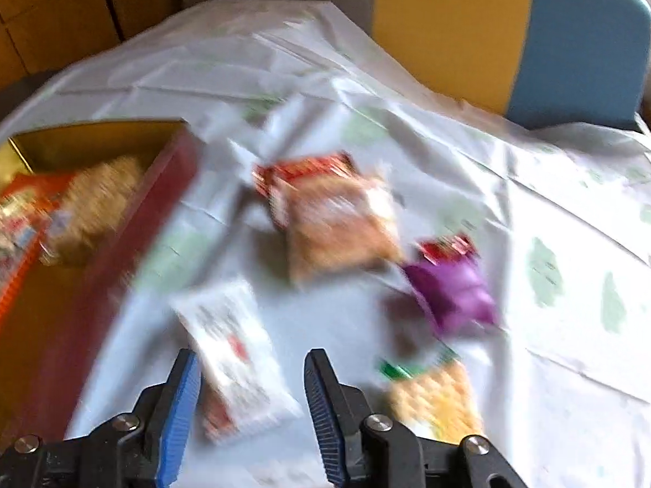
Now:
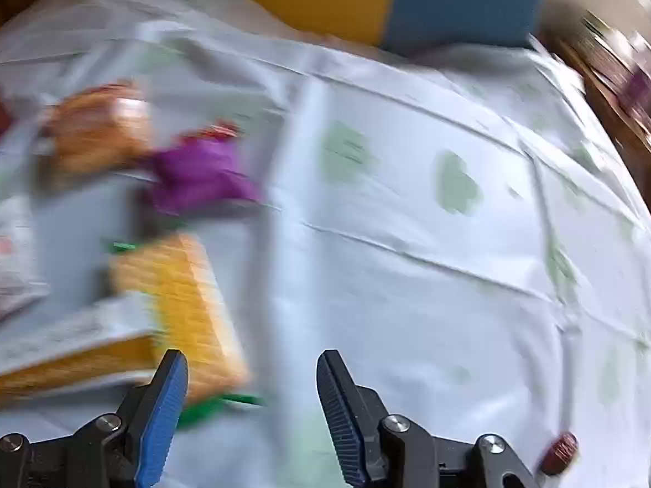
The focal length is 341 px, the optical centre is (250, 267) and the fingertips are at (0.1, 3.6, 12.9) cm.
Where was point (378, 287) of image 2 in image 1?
[565, 404]
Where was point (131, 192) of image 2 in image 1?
[382, 300]
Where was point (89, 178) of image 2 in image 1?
[331, 276]
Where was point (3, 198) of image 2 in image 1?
[217, 278]
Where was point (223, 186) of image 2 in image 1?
[482, 314]
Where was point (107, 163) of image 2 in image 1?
[354, 263]
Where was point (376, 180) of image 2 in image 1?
[566, 302]
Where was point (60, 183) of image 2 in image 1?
[298, 277]
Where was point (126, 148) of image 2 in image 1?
[381, 252]
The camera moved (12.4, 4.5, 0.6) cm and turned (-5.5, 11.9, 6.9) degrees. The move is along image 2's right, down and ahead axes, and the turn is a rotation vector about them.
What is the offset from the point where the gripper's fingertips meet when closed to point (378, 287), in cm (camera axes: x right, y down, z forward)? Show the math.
Match in image 1: (565, 404)
Lens distortion: too large to triangulate
Estimated depth ≈ 19.7 cm
Right of the camera ≈ 7.7 cm
Down from the camera ≈ 1.2 cm
Offset = (right, down, depth) - fingertips = (7.7, 1.2, 19.7) - (0.1, 3.6, 12.9) = (7.6, -2.4, 6.8) cm
Would the fingertips close on that exact spot? no
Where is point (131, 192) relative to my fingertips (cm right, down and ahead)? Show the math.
Match in image 1: (382, 300)
Lens distortion: too large to triangulate
Estimated depth ≈ 22.1 cm
Right of the camera ≈ -8.2 cm
Down from the camera ≈ -5.2 cm
Offset = (right, down, depth) - fingertips = (-8.2, -5.2, 22.1) - (0.1, 3.6, 12.9) = (-8.3, -8.8, 9.2) cm
Would the fingertips close on that exact spot? no
